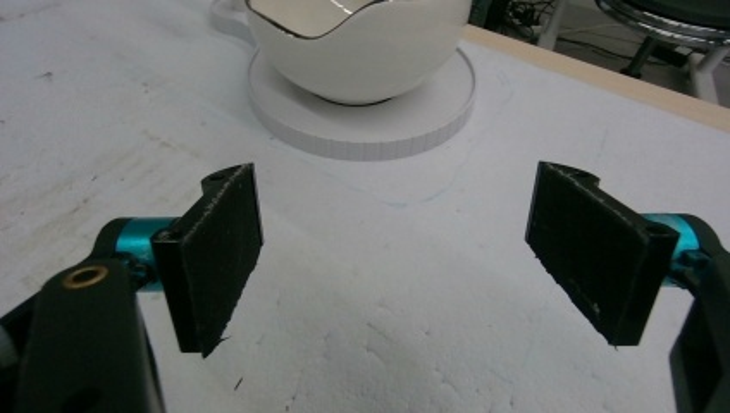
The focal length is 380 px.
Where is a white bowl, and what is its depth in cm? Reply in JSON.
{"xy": [355, 49], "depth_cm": 18.5}
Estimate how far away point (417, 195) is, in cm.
21.7
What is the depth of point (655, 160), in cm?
24.5
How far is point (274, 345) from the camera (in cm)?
16.0
